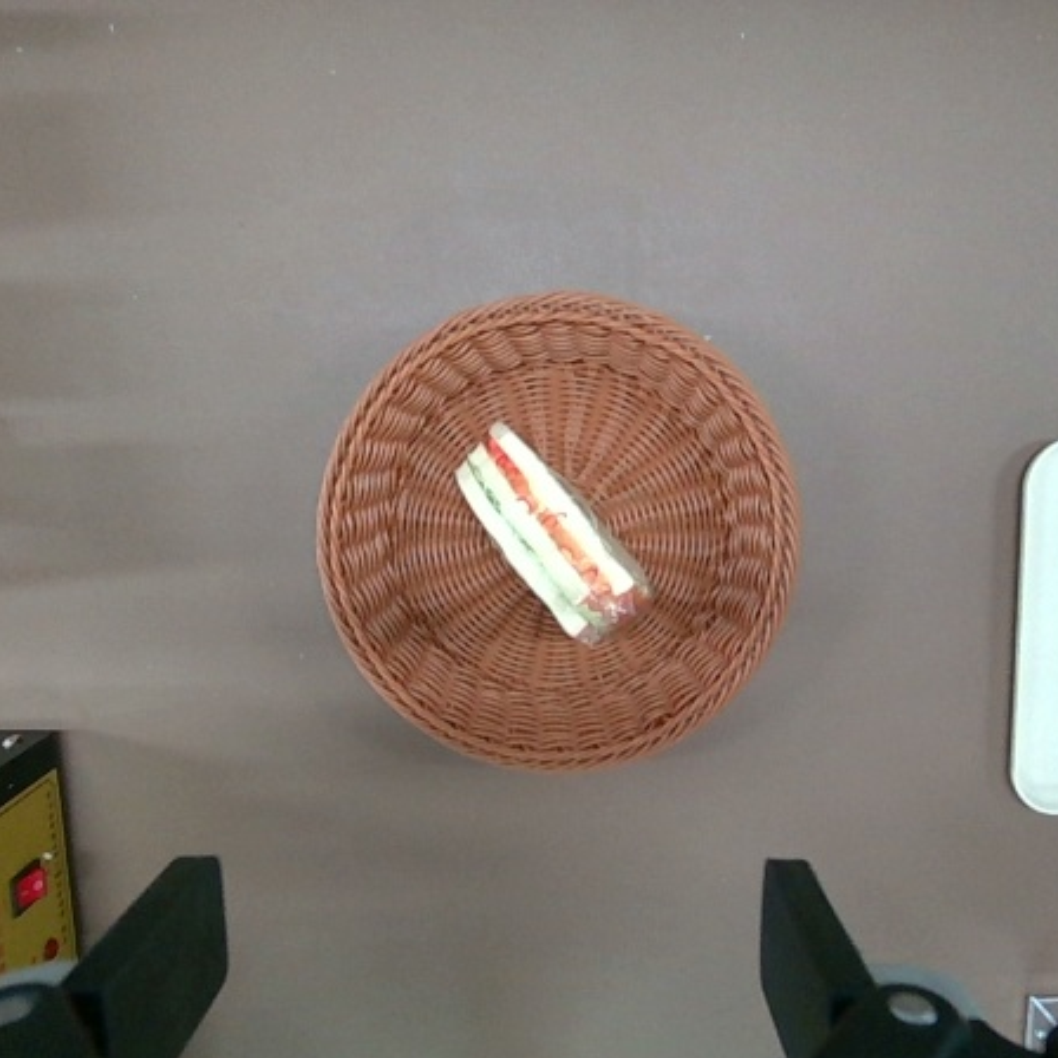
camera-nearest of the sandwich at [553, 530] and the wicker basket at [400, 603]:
The sandwich.
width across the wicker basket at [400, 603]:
29.1 cm.
